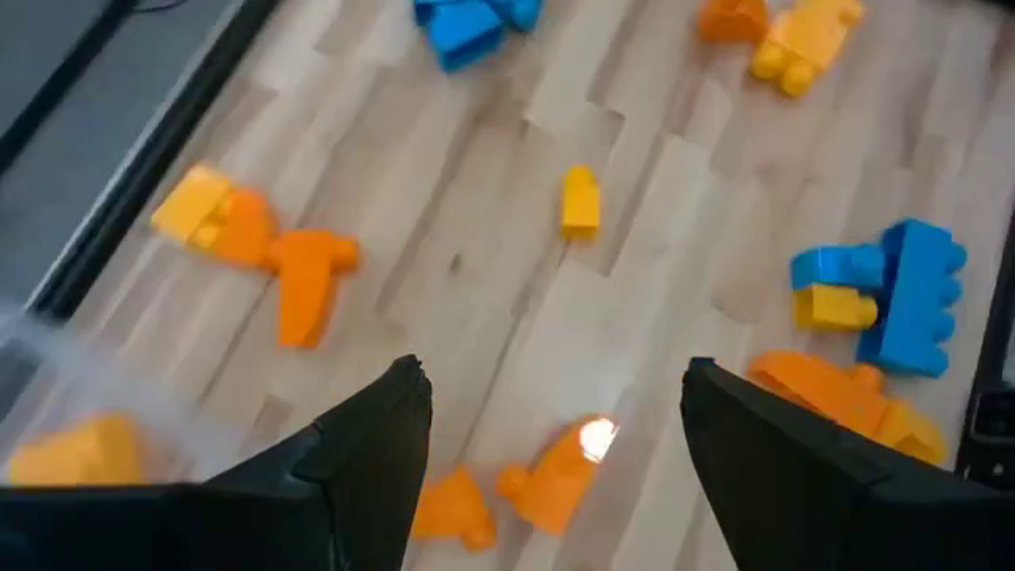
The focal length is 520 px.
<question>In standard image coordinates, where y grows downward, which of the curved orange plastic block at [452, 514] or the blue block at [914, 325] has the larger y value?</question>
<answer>the curved orange plastic block</answer>
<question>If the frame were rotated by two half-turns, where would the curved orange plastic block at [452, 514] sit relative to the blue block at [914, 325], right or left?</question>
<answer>left</answer>
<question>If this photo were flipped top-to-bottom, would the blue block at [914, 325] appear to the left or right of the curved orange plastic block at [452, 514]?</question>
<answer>right</answer>
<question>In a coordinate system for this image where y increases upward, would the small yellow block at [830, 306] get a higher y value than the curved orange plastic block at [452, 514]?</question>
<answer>yes</answer>
